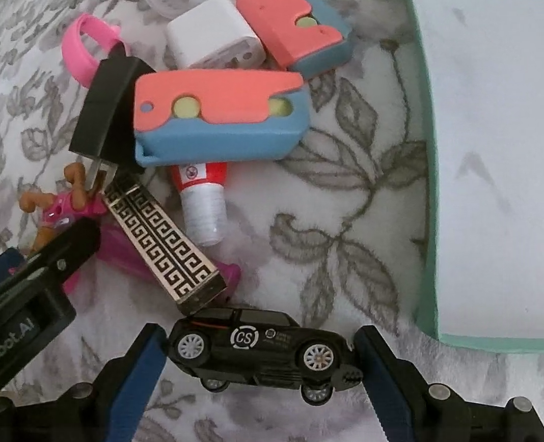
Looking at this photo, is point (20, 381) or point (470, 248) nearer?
point (470, 248)

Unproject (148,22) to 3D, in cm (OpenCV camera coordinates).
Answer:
(-8.7, -14.7, 18.3)

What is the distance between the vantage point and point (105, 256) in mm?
145

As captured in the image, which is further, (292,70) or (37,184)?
(37,184)

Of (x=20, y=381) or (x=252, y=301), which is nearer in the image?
(x=252, y=301)

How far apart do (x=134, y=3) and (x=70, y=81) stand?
8.3 cm

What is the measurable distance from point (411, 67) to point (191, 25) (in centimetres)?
11.3

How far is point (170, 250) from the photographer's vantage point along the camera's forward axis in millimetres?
118

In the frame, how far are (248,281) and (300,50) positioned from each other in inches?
4.17

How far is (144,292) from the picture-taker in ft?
0.478

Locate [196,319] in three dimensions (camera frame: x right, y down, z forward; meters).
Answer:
(-0.028, 0.036, 0.109)

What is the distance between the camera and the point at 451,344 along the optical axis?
0.085m

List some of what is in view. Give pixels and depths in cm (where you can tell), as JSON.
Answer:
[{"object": "patterned bar", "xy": [164, 237], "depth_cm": 12.2}, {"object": "black plug", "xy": [108, 109], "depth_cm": 12.3}, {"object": "toy car", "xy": [256, 343], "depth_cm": 9.9}, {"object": "flowered blanket", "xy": [353, 216], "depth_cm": 12.9}, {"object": "small tube", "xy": [200, 201], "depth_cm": 12.9}, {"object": "pink band", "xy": [87, 38]}]

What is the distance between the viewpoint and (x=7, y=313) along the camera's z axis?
71 millimetres

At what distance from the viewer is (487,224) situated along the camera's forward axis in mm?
111

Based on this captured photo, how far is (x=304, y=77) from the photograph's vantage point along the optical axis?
0.141 m

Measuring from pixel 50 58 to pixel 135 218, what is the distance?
0.757 feet

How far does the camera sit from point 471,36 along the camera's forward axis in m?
0.124
